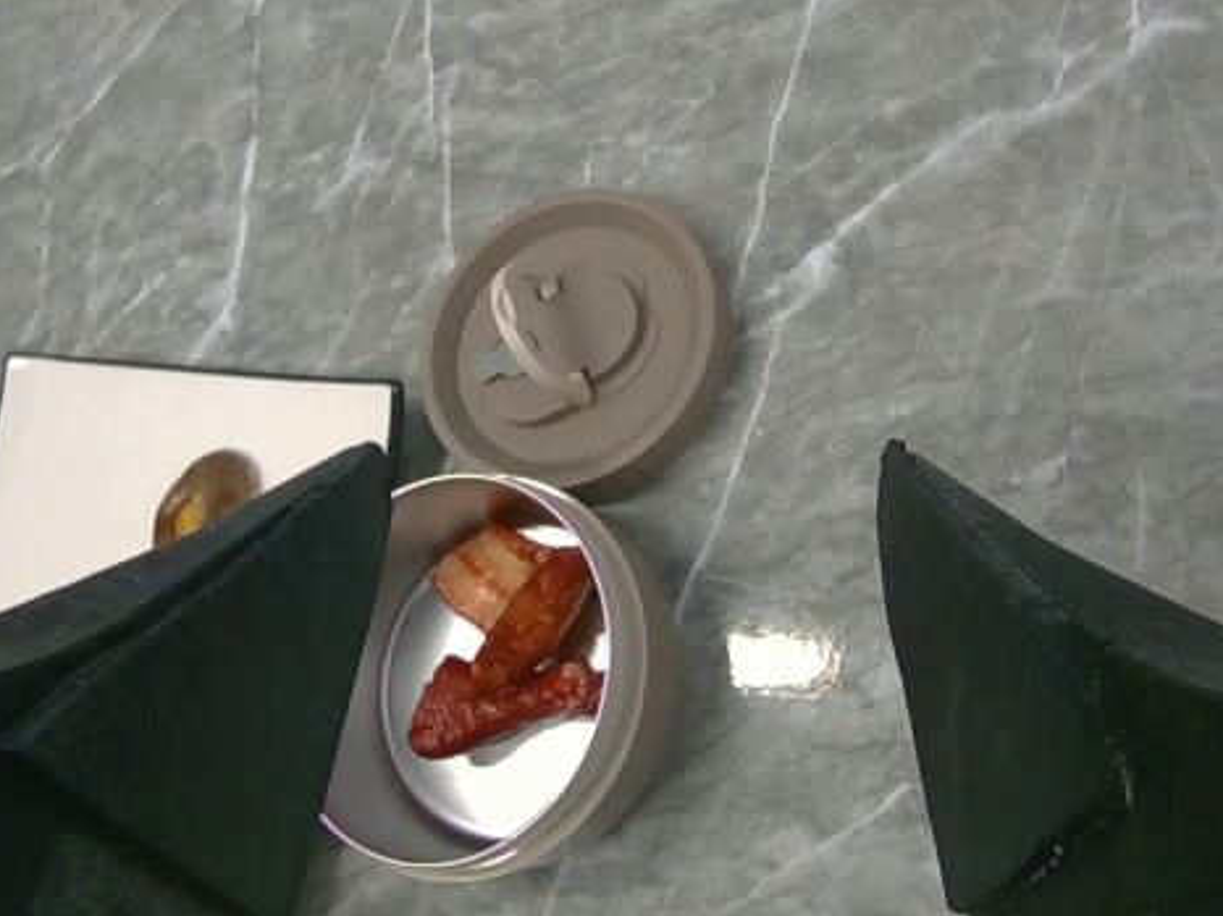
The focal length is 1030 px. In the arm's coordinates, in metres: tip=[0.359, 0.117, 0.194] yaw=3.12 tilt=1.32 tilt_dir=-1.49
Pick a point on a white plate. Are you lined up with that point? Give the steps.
White plate: pixel (93, 437)
Where the gripper would land if it went straight down: (878, 649)
Offset right in the picture: about -0.316 m
Offset up in the picture: about 0.095 m
Picture right, in the arm's axes = (cos(yaw), sin(yaw)) = (cos(3.12), sin(3.12)) = (-1.000, 0.022)
Picture up, in the arm's axes = (-sin(yaw), cos(yaw)) = (-0.022, -1.000)
Move = offset right * picture right + offset up * picture up = -0.316 * (-1.000, 0.022) + 0.095 * (-0.022, -1.000) = (0.314, -0.102) m
New position = tip + move = (0.359, 0.117) + (0.314, -0.102) = (0.673, 0.015) m
Distance to move = sqrt(0.314^2 + (-0.102)^2) = 0.330 m
Lined up (within 0.02 m)? 0.330 >= 0.02, so no
